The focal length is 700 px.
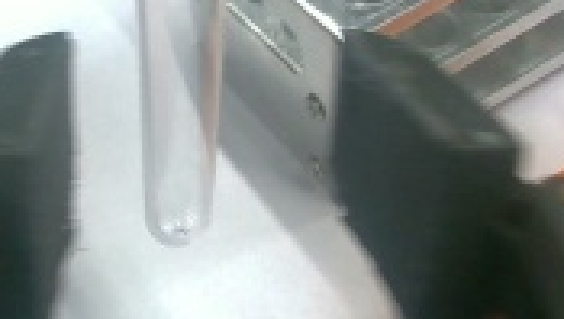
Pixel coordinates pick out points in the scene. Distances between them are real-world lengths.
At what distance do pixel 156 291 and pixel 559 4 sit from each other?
0.492 ft

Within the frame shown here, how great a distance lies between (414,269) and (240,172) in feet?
0.516

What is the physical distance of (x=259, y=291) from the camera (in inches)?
8.53

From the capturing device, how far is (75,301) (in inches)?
8.52

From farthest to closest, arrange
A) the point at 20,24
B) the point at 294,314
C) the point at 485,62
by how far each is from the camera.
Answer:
1. the point at 20,24
2. the point at 485,62
3. the point at 294,314

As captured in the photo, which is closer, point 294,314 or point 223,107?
point 294,314

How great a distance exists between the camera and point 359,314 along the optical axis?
8.31 inches

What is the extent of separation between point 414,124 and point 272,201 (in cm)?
15.2

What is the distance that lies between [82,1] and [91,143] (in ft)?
0.280

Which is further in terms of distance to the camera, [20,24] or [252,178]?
[20,24]

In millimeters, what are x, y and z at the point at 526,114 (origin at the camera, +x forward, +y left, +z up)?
(251, -80, 16)

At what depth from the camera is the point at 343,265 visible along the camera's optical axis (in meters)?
0.221

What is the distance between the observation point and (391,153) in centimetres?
9.1

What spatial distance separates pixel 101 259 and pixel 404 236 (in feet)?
0.508

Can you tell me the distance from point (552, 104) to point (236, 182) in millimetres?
109

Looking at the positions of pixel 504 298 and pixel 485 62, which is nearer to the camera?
pixel 504 298

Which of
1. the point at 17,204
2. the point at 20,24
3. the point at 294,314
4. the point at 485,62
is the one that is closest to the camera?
the point at 17,204

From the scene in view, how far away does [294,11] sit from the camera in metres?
0.188

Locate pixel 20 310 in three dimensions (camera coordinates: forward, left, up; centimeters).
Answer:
(8.1, 3.1, -1.8)

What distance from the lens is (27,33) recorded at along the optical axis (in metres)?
0.294

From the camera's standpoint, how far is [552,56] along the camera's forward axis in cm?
25.0

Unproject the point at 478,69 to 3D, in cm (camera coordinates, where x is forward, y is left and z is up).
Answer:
(23.2, -6.0, 2.9)

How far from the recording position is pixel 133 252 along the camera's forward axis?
0.226 m
